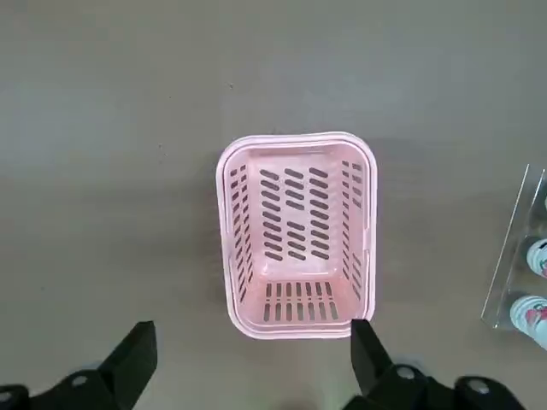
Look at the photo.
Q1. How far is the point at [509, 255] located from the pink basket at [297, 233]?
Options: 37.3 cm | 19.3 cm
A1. 37.3 cm

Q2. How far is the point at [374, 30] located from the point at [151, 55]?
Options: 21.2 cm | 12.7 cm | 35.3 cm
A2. 35.3 cm

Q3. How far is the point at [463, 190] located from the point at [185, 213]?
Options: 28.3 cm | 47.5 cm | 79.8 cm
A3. 47.5 cm

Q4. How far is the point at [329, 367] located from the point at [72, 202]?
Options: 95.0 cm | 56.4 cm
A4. 56.4 cm

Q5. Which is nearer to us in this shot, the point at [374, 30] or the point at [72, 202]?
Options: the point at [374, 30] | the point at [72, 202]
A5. the point at [374, 30]

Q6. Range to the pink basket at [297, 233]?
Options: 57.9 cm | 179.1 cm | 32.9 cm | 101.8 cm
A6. 57.9 cm

